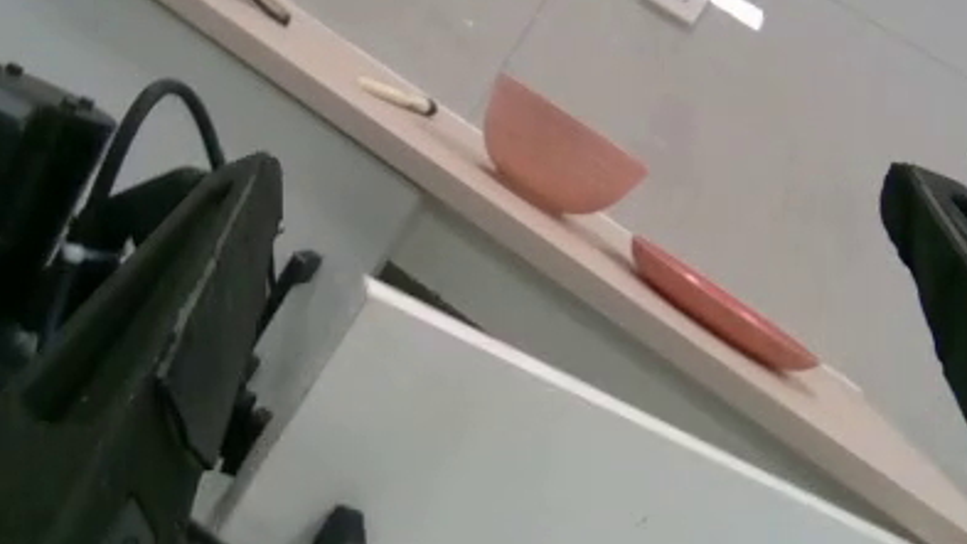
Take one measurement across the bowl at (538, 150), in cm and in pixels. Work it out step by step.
Physical size ≈ 12.2 cm
Opposite edges: (485, 116), (615, 201)
Size in the image = √((615 - 485)² + (201 - 116)²) = 155 px
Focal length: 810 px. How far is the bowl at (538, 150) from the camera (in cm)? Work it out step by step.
Depth = focal length · physical size / size in the image = 810 · 12.2 / 155 = 63.8 cm
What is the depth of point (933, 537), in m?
0.447
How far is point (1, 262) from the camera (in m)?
0.271
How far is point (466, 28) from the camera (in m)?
1.118
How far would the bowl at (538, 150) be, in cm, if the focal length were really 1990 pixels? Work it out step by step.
Depth = focal length · physical size / size in the image = 1990 · 12.2 / 155 = 156.6 cm
